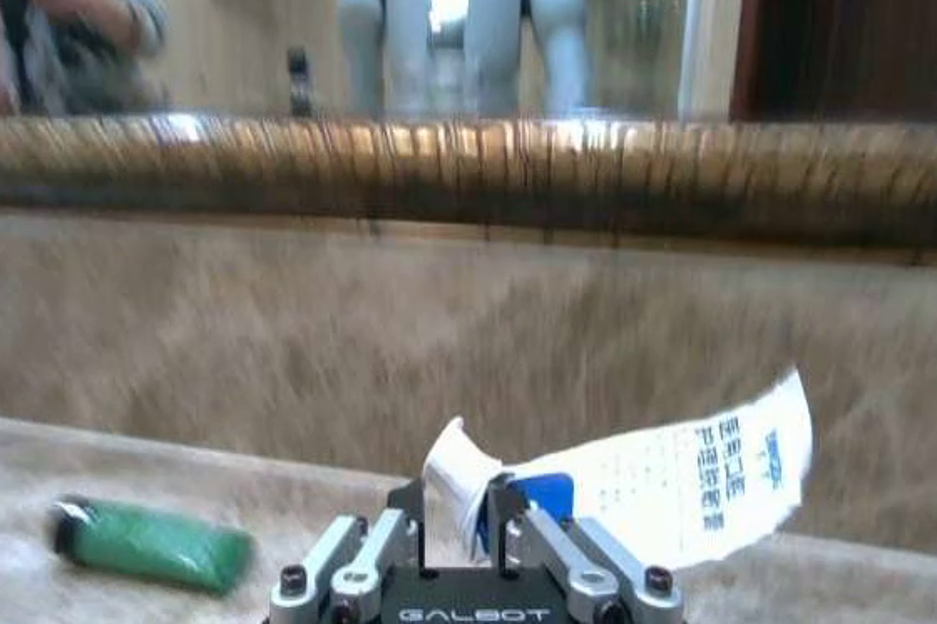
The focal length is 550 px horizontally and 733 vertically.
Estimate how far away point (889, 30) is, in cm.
91.7
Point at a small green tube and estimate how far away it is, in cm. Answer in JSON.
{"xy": [134, 541], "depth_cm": 28.0}
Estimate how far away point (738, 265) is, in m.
0.304
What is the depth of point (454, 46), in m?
1.061
